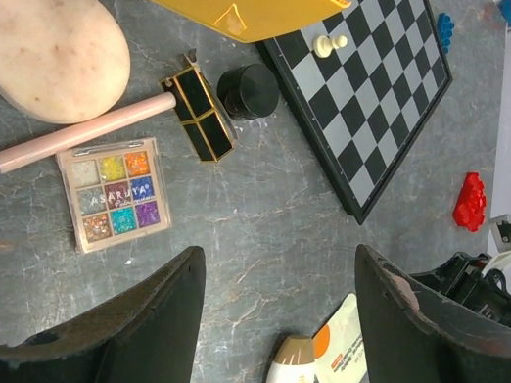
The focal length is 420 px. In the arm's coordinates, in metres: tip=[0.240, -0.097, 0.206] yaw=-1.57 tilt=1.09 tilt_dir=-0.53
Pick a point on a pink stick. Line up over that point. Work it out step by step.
Pink stick: at (22, 155)
Where the gripper would land: (84, 226)
Gap right in the picture ≈ -0.039 m
Gap up in the picture ≈ 0.046 m
Picture right, in the arm's axes = (cos(yaw), sin(yaw)) = (cos(-1.57), sin(-1.57)) = (0.001, -1.000)
Picture up, in the arm's axes = (-sin(yaw), cos(yaw)) = (1.000, 0.001)
Move = gap right · picture right + gap up · picture up = -0.039 · (0.001, -1.000) + 0.046 · (1.000, 0.001) = (0.046, 0.039) m
New position = tip + move = (0.240, -0.097) + (0.046, 0.039) = (0.286, -0.058) m
Distance to move = √(0.046² + 0.039²) = 0.060 m
Already lined up (within 0.02 m)? 0.060 ≥ 0.02, so no
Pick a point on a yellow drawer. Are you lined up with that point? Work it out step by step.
Yellow drawer: at (255, 0)
Where the gripper would land: (84, 226)
Gap right in the picture ≈ 0.034 m
Gap up in the picture ≈ 0.116 m
Picture right, in the arm's axes = (cos(yaw), sin(yaw)) = (cos(-1.57), sin(-1.57)) = (0.001, -1.000)
Picture up, in the arm's axes = (-sin(yaw), cos(yaw)) = (1.000, 0.001)
Move = gap right · picture right + gap up · picture up = 0.034 · (0.001, -1.000) + 0.116 · (1.000, 0.001) = (0.116, -0.034) m
New position = tip + move = (0.240, -0.097) + (0.116, -0.034) = (0.356, -0.131) m
Distance to move = √(0.116² + (-0.034)²) = 0.121 m
Lined up (within 0.02 m)? 0.121 ≥ 0.02, so no
